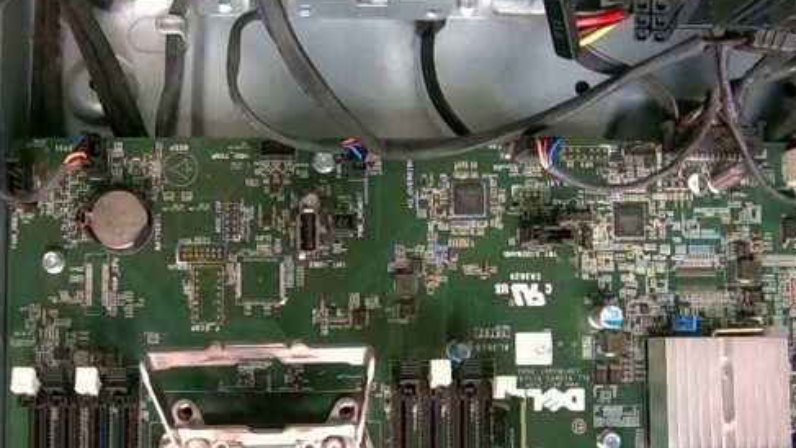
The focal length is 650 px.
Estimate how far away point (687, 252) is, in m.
0.231
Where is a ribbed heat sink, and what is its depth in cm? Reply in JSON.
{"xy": [718, 399], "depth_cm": 21.7}
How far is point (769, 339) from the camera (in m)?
0.221
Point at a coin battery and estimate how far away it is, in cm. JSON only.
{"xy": [121, 219], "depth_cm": 22.1}
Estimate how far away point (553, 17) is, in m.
0.197
